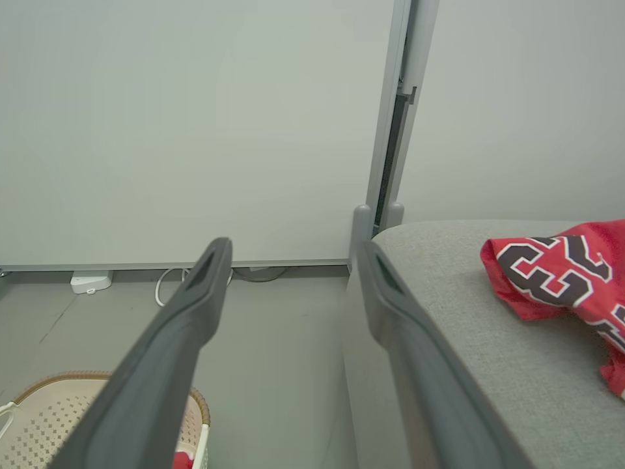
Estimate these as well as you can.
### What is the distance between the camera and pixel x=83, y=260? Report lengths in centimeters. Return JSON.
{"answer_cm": 77.0}

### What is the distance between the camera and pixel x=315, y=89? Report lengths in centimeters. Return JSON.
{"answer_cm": 60.6}

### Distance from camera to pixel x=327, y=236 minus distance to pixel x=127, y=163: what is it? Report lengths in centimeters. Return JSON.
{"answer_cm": 15.2}

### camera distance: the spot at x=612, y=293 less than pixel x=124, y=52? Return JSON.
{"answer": true}

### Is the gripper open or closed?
The gripper is open, with a gap between its two fingers.

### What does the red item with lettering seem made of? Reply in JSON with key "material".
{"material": "fabric"}

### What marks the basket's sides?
Rows of small holes

